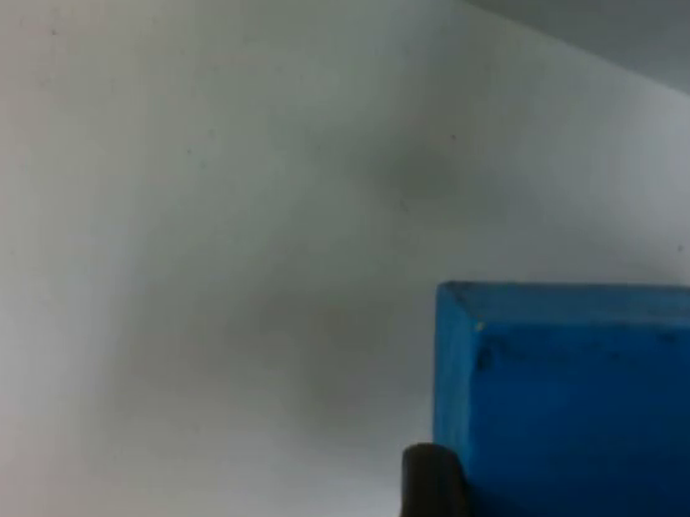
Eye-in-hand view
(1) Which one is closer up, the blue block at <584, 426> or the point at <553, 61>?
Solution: The blue block at <584, 426> is the nearer one.
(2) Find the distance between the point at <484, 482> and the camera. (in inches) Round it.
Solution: Its depth is about 4 in.
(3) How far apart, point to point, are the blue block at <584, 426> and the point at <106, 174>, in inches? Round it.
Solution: Roughly 4 in.
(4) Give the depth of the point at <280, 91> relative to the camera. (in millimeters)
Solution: The point at <280, 91> sits about 145 mm away.
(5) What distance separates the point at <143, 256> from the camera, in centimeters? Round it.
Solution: It's roughly 15 cm from the lens.
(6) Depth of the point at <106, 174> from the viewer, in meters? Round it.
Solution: Maybe 0.15 m.
